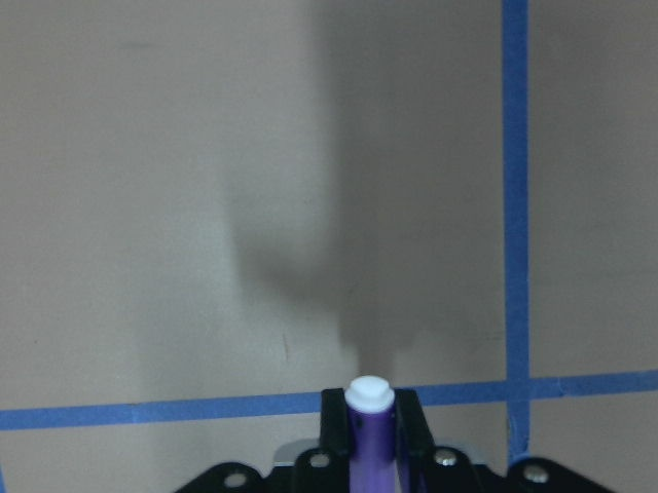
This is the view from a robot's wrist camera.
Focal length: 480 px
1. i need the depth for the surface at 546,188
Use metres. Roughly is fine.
0.20 m
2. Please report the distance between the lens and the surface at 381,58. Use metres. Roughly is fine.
0.19 m
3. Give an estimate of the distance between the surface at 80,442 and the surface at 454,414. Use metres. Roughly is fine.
0.17 m
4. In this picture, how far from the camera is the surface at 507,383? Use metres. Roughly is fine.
0.21 m
